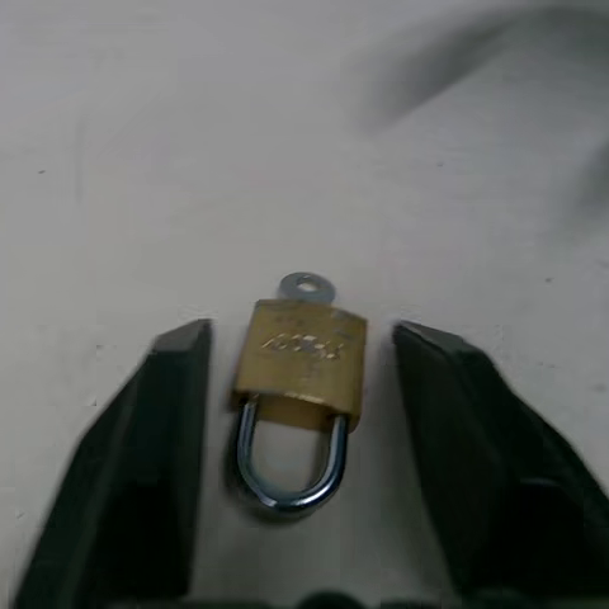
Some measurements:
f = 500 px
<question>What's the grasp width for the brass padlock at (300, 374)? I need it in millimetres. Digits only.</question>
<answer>23</answer>
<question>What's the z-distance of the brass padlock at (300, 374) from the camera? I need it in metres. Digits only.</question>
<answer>0.091</answer>
